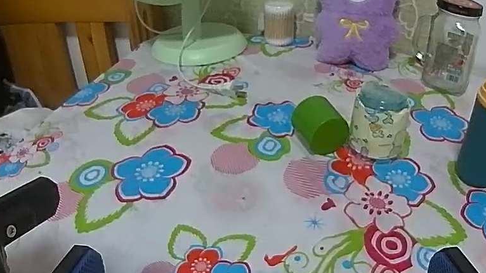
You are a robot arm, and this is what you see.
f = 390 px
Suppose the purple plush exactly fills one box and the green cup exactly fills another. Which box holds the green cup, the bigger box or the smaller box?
the smaller box
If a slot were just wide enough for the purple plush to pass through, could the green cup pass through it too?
yes
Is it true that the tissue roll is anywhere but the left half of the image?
yes
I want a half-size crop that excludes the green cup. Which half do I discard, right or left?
right
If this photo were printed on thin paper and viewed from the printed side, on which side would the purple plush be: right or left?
right
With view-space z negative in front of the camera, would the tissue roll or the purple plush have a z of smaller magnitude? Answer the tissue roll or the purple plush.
the tissue roll
